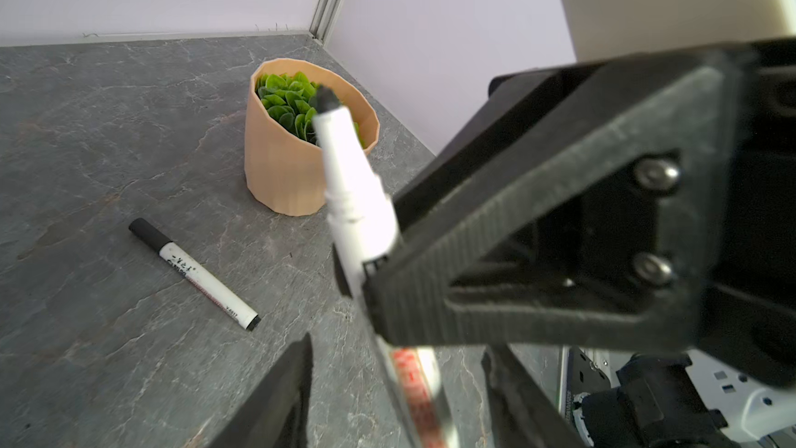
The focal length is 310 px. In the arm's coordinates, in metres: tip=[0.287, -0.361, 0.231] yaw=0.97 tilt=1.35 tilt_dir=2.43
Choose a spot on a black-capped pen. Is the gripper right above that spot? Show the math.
Black-capped pen: pixel (193, 276)
Spot straight below the gripper: (388, 361)
Error right in the image ~ -0.088 m
Error up in the image ~ 0.114 m
Image right, in the arm's axes = (cos(yaw), sin(yaw)) = (cos(0.97), sin(0.97)) = (0.565, 0.825)
Image up, in the arm's axes = (-sin(yaw), cos(yaw)) = (-0.825, 0.565)
Move = error right * image right + error up * image up = -0.088 * (0.565, 0.825) + 0.114 * (-0.825, 0.565) = (-0.144, -0.008) m
Goal = tip + move = (0.287, -0.361) + (-0.144, -0.008) = (0.143, -0.369) m
Length of the move = sqrt((-0.144)**2 + (-0.008)**2) = 0.144 m
Lined up (within 0.02 m)? 0.144 >= 0.02, so no
